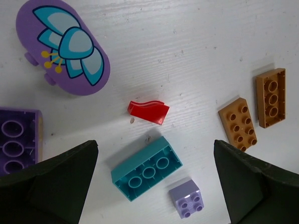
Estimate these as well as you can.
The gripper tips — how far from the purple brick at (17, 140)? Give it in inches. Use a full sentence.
The purple brick at (17, 140) lies roughly 4.0in from the fingertips.
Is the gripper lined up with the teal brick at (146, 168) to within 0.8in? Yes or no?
No.
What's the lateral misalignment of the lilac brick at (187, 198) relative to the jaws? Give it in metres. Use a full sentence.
The lateral offset of the lilac brick at (187, 198) from the gripper fingertips is 0.035m to the right.
